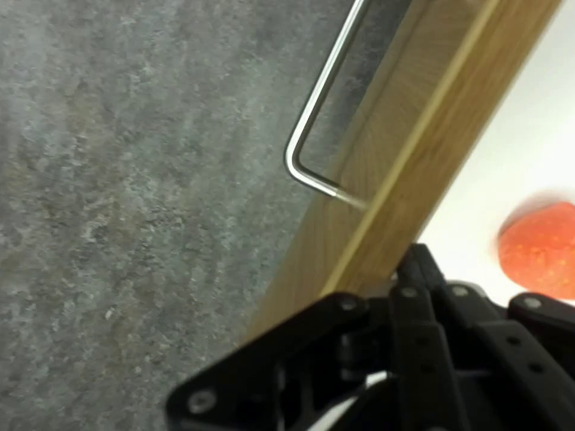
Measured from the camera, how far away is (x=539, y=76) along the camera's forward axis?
22.3cm

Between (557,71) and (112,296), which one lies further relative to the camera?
(112,296)

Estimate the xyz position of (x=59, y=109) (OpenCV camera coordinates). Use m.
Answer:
(-0.496, -0.233, 1.010)

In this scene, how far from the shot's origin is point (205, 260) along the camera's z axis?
3.584 feet

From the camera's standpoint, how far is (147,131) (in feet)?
3.29

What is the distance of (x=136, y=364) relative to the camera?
4.042 feet

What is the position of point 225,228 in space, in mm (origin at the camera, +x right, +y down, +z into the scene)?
(-145, 31, 1056)

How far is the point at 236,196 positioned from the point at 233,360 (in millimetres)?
936

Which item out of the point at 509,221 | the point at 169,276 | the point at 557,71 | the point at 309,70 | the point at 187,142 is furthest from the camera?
the point at 169,276

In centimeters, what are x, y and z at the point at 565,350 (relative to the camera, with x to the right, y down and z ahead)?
(6.9, 3.4, 10.5)

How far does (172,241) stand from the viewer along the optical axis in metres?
1.09

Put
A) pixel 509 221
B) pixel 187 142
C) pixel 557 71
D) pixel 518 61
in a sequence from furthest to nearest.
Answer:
pixel 187 142 > pixel 509 221 > pixel 557 71 > pixel 518 61

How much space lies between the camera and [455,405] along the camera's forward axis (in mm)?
74

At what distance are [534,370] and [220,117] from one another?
0.94m

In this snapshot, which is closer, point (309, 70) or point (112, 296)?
point (309, 70)

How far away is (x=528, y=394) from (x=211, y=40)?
3.120ft

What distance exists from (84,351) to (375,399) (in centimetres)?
132.0

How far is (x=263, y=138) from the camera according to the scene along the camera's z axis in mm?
974

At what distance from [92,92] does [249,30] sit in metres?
0.37

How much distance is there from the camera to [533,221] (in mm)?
247

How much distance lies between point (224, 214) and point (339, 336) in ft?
3.11

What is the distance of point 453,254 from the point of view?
0.862ft

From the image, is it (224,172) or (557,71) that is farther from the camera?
(224,172)
